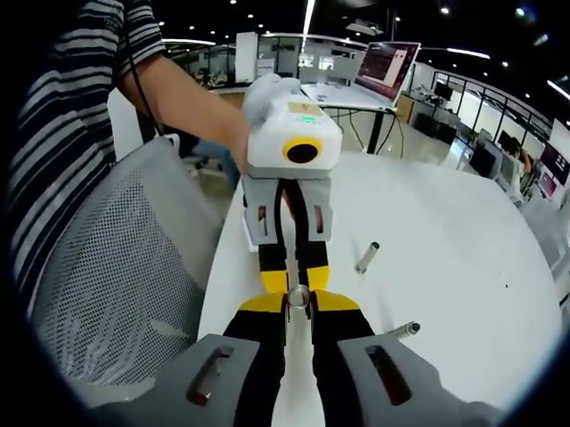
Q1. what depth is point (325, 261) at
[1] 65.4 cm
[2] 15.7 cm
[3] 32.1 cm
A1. [2]

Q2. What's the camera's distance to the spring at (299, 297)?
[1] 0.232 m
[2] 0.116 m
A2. [2]

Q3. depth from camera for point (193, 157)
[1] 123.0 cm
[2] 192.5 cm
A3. [1]

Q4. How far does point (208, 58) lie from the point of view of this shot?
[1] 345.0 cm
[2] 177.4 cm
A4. [1]

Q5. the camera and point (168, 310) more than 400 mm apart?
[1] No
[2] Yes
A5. [1]

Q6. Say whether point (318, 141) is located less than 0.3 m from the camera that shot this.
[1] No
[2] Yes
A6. [2]

